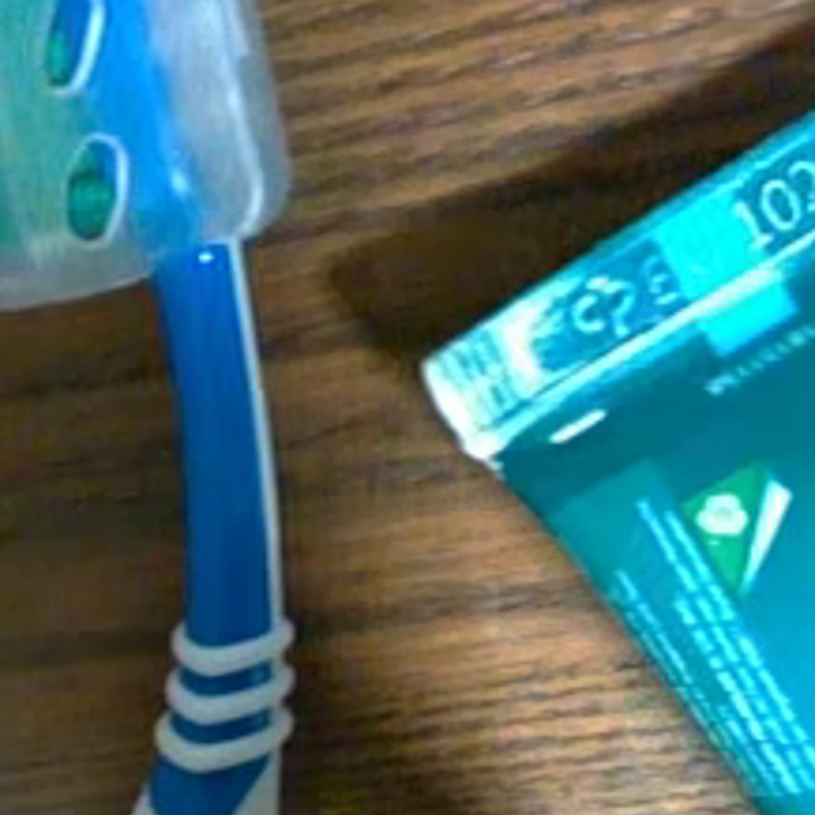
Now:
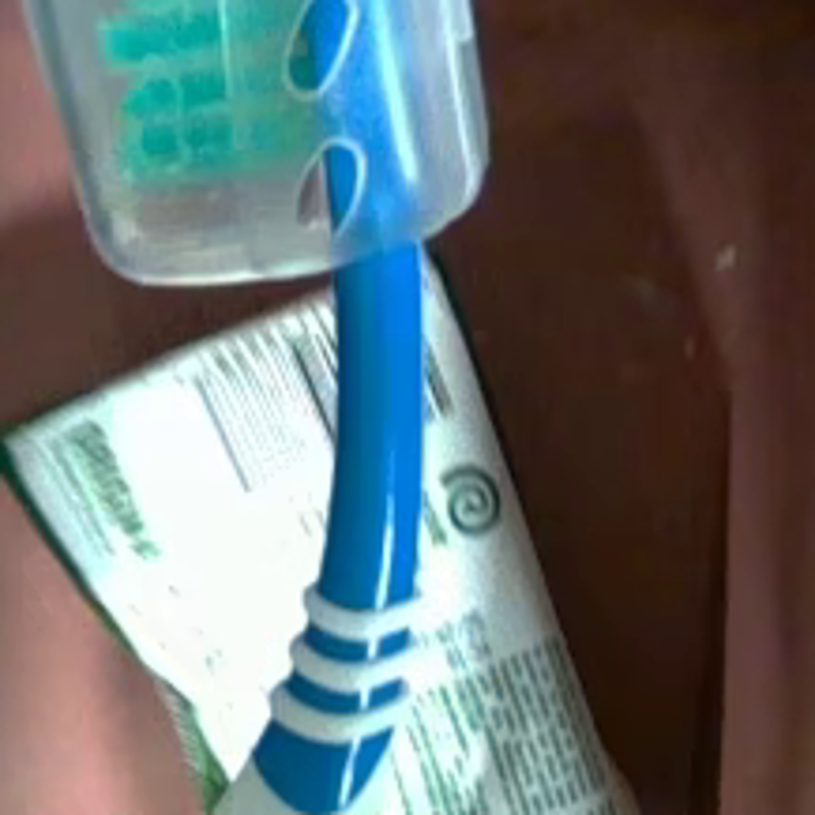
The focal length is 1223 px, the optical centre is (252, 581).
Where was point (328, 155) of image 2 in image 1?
moved
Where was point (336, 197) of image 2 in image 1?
moved
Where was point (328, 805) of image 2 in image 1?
moved
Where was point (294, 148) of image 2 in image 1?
moved
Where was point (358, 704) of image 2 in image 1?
moved
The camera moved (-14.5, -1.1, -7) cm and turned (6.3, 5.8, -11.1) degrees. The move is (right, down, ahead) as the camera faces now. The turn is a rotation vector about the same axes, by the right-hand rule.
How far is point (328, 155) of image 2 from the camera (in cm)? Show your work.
Match in image 1: it moved, so can't triangulate
Depth ≈ 8.5 cm
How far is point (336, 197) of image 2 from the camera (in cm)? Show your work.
Match in image 1: it moved, so can't triangulate
Depth ≈ 8.5 cm
